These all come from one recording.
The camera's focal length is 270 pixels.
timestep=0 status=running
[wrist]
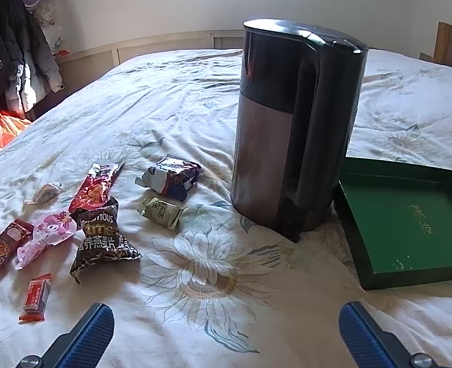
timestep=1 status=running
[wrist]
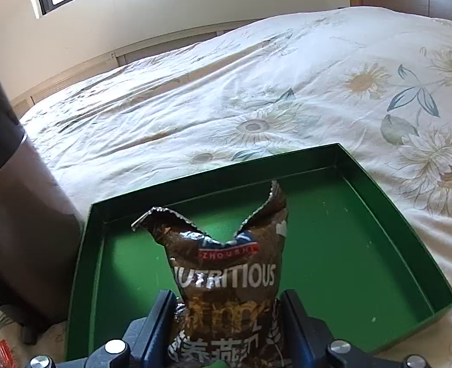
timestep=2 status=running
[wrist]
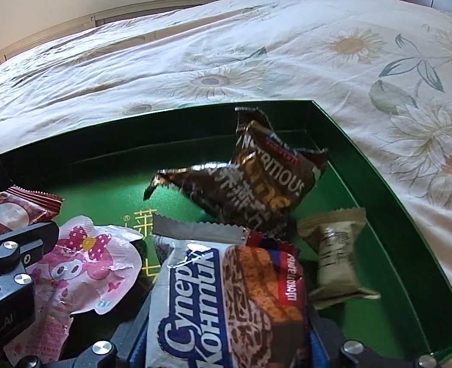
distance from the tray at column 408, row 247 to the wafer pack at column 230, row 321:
12 centimetres
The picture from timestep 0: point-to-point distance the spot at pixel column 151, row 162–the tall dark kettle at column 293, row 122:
28 centimetres
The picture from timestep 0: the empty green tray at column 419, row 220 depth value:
33 centimetres
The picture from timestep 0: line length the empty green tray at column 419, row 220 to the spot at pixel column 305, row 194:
26 centimetres
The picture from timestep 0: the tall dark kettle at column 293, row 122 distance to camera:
24 centimetres
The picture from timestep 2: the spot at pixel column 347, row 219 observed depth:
13 centimetres
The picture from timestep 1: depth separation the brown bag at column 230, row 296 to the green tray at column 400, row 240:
13 centimetres
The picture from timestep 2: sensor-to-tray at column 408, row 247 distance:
13 centimetres
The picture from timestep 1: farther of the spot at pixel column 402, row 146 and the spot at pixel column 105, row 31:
The spot at pixel column 105, row 31
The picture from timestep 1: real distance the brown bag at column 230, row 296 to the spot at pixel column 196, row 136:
37 centimetres
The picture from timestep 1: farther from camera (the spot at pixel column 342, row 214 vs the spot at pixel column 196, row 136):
The spot at pixel column 196, row 136
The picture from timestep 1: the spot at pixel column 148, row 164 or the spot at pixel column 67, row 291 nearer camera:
The spot at pixel column 67, row 291
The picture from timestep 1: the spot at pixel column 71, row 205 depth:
25 centimetres
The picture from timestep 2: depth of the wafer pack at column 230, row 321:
8 centimetres
